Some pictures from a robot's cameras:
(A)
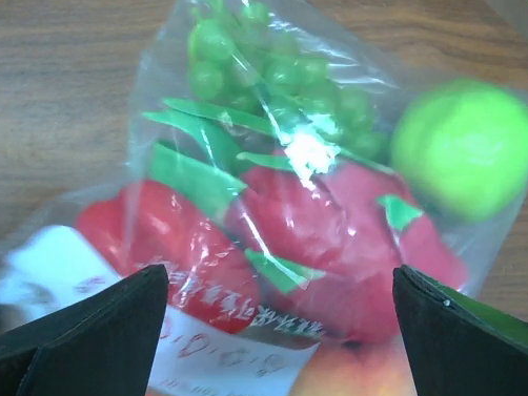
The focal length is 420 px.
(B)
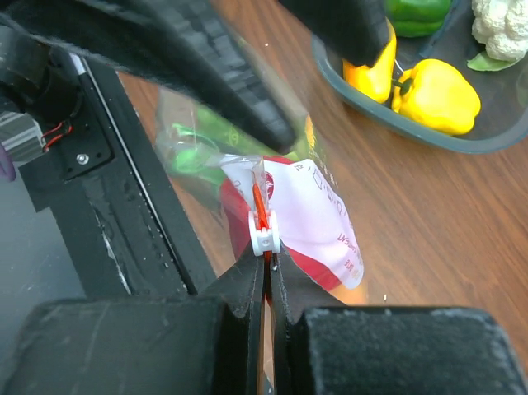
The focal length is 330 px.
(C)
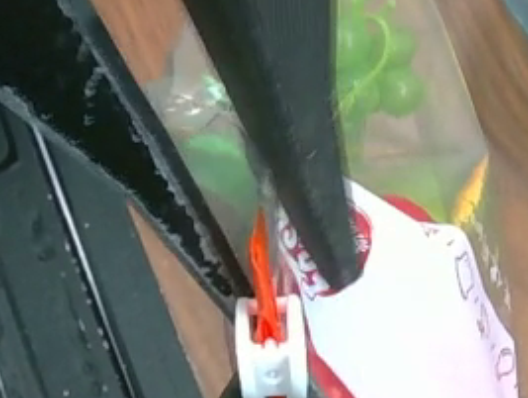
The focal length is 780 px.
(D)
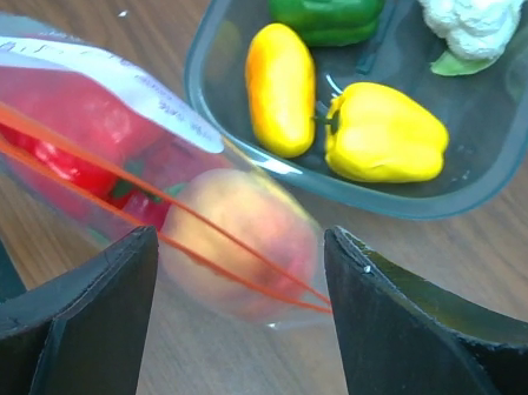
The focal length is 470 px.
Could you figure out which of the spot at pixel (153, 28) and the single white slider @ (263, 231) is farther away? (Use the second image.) the single white slider @ (263, 231)
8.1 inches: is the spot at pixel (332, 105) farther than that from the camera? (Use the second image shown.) yes
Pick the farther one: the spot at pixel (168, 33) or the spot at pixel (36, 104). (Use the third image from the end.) the spot at pixel (36, 104)
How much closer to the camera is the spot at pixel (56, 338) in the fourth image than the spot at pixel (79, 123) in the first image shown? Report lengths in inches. 7.8 inches
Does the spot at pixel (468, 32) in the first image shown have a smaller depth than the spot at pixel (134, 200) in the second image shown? yes
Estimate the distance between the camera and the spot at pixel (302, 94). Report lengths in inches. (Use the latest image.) approx. 14.1 inches
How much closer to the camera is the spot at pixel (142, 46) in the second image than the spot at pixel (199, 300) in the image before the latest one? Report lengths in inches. 13.6 inches
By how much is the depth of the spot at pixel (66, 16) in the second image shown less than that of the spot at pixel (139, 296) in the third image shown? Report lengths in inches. 13.5 inches
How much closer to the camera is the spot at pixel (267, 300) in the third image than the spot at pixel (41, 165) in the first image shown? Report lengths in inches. 5.9 inches
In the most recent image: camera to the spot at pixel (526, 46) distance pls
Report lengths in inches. approx. 13.7 inches
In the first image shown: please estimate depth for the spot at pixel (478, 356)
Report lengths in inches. approx. 3.2 inches
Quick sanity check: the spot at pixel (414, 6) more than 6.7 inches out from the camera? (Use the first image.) yes
